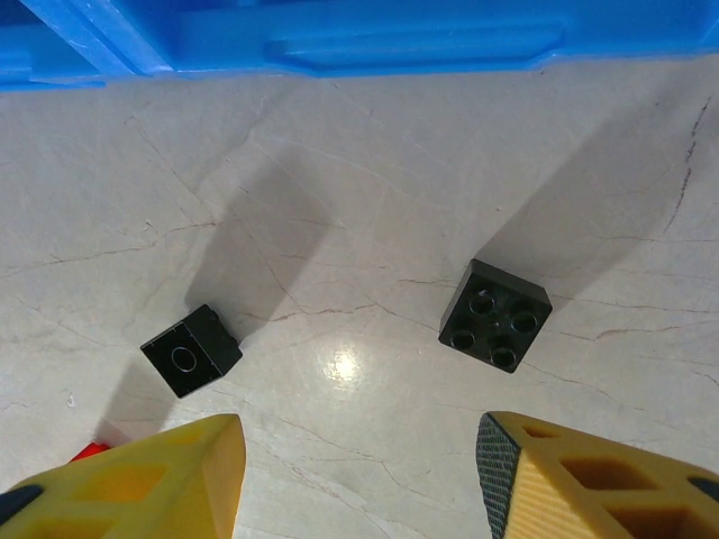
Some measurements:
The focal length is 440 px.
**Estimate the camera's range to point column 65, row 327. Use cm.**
The camera is 24.6cm from point column 65, row 327.

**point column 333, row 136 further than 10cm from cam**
Yes.

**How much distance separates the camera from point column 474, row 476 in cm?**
21.2cm or so.

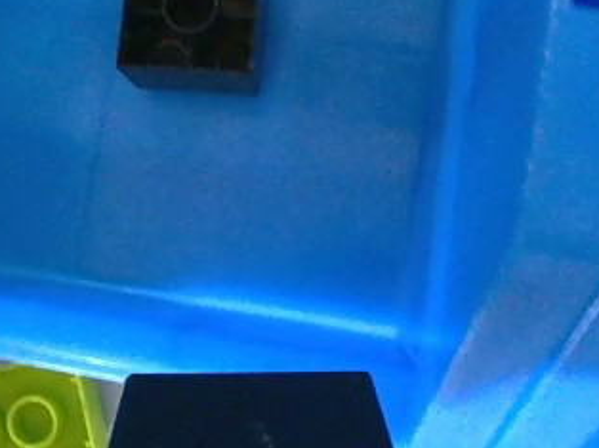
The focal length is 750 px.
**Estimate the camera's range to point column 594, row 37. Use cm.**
The camera is 8.4cm from point column 594, row 37.

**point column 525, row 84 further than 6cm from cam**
Yes.

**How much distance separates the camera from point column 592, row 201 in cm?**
8.2cm or so.

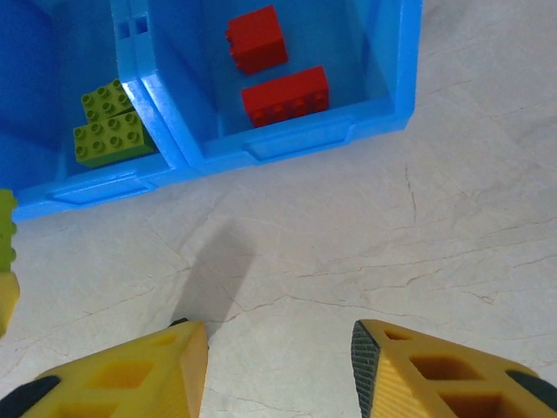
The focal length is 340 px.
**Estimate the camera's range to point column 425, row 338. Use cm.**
The camera is 7.8cm from point column 425, row 338.

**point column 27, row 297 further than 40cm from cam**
No.

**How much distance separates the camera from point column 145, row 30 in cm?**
19.6cm or so.

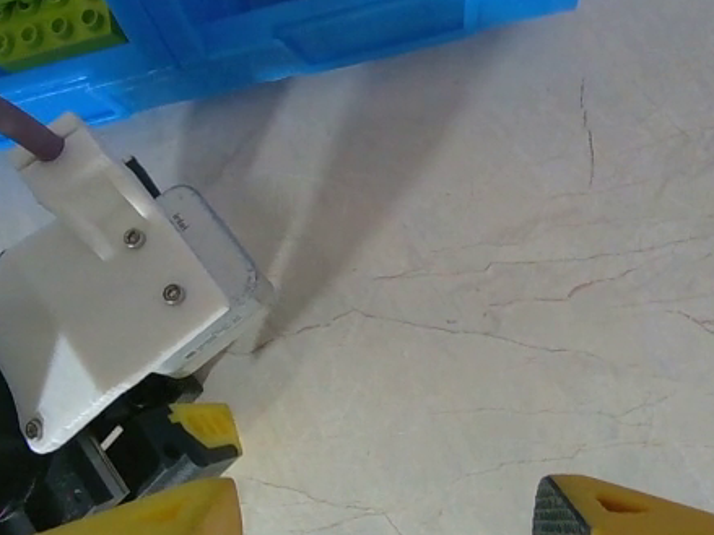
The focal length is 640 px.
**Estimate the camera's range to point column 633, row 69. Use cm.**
The camera is 26.0cm from point column 633, row 69.

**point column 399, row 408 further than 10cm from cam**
Yes.

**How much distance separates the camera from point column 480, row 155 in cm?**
27.2cm or so.

